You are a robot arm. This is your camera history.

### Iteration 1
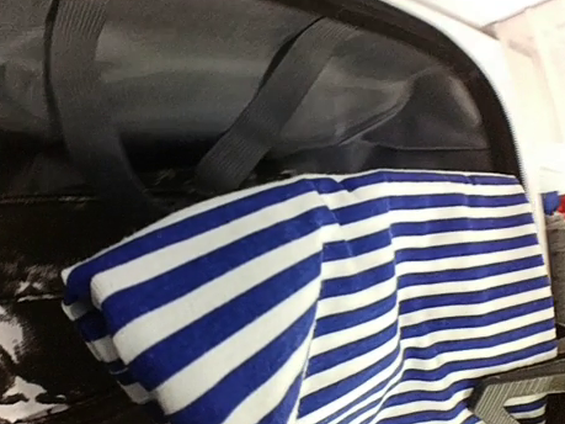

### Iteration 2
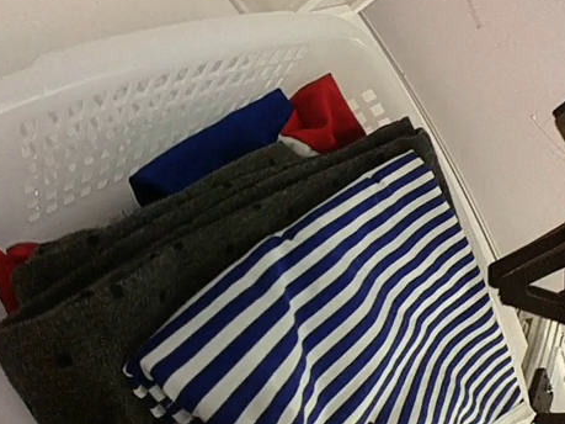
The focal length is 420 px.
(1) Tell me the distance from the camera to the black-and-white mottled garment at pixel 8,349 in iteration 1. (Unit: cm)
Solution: 13.8 cm
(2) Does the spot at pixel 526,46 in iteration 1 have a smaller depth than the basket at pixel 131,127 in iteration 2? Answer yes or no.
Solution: no
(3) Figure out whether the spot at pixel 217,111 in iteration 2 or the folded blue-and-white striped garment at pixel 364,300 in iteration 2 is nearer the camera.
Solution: the folded blue-and-white striped garment at pixel 364,300 in iteration 2
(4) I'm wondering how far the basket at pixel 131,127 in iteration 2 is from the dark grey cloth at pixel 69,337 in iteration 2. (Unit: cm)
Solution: 11.8 cm
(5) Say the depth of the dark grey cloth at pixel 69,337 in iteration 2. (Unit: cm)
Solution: 9.6 cm
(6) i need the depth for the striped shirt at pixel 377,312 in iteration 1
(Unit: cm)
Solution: 13.1 cm
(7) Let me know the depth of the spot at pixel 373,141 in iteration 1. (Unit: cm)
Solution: 31.6 cm
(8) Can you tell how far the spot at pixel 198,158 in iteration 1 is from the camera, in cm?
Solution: 21.4 cm
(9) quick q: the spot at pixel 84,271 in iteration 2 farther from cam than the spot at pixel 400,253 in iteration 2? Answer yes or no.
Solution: no
